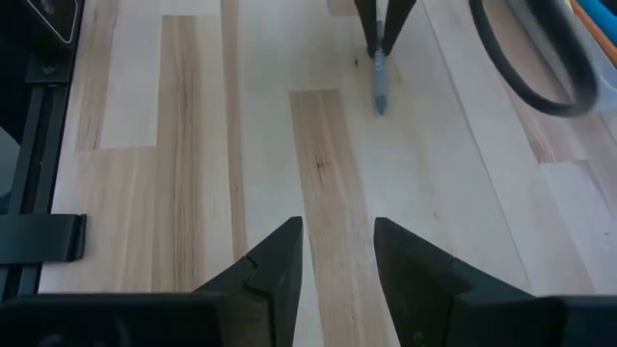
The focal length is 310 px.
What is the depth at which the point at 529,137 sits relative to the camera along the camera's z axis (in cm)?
23.7

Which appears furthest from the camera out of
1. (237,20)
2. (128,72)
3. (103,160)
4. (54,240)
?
(237,20)

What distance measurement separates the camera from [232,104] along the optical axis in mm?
214

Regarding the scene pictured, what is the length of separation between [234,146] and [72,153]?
0.095 meters

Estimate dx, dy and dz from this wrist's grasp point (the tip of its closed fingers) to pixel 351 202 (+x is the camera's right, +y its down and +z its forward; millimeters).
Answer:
(15, -1, 89)

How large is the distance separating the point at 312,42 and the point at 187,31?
0.310ft

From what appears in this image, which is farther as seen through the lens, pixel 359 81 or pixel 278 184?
pixel 359 81

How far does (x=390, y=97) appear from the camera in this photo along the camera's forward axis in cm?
23.4

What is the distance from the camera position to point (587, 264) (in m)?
0.203

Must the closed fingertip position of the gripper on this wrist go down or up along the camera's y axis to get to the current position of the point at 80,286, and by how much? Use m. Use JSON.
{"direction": "down", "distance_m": 0.039}

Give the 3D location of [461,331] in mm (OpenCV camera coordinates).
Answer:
(27, 28, 56)

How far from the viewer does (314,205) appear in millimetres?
194

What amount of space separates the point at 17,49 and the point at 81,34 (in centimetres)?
3.9

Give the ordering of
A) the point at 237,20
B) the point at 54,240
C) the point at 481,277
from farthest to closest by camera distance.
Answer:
the point at 237,20 > the point at 54,240 > the point at 481,277

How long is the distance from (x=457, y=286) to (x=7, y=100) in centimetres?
26.1

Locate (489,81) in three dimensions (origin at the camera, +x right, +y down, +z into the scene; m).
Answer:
(0.145, -0.077, 0.253)

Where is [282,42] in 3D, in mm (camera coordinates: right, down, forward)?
(-21, -102, 241)

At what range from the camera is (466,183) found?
0.214m

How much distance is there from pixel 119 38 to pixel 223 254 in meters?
0.175

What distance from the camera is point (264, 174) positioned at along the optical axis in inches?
7.78

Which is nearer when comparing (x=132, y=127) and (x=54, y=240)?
(x=54, y=240)

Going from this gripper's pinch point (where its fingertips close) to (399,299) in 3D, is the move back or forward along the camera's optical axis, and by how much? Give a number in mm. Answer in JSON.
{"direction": "back", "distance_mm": 26}

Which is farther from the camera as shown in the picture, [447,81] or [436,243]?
[447,81]

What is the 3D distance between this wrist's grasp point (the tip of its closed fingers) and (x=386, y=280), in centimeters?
2.4

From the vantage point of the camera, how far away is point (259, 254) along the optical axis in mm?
75

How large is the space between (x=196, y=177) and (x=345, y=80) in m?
0.128

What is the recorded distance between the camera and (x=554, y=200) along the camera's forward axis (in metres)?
0.219
